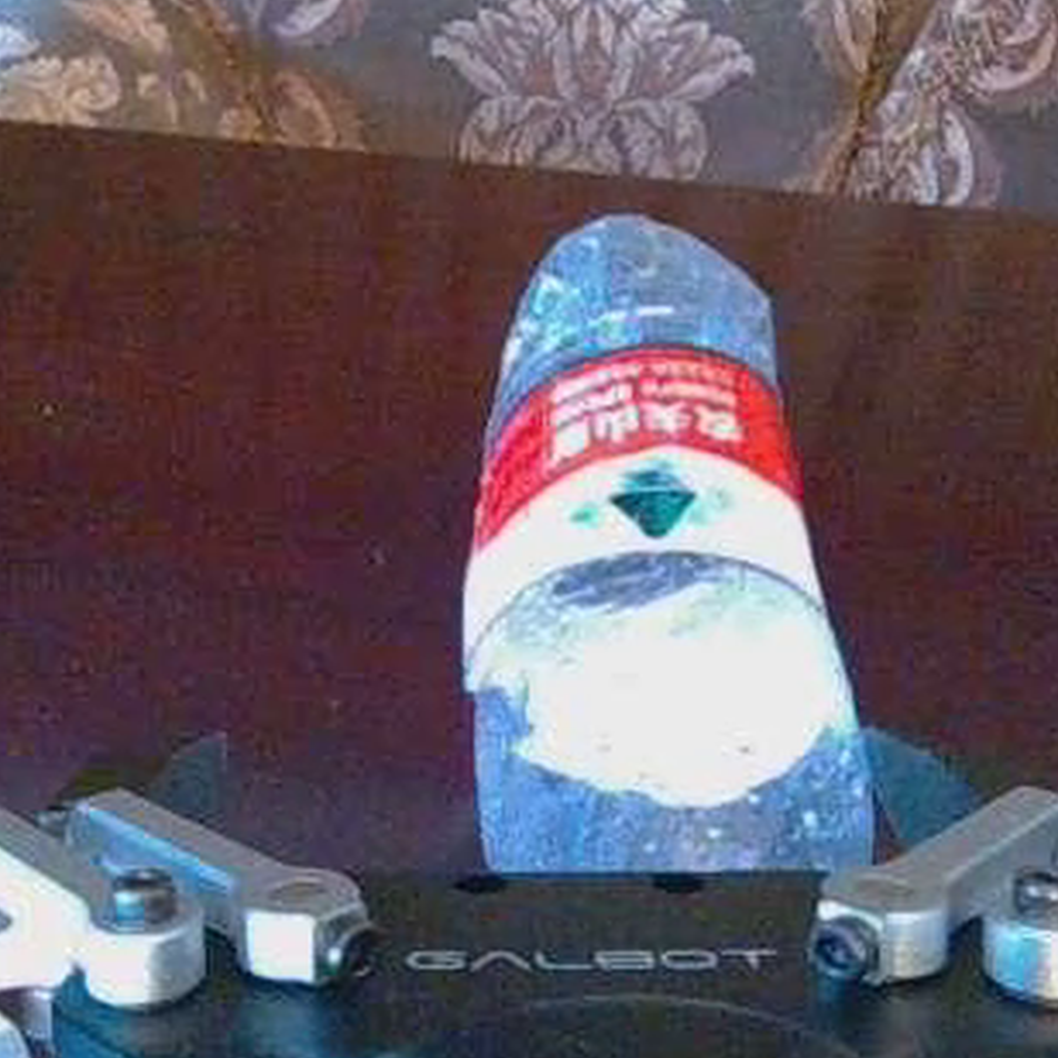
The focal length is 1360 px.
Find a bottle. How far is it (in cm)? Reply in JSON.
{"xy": [654, 657], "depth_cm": 21.1}
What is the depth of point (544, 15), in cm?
133.5
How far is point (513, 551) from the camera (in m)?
0.230
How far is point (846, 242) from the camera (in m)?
0.449
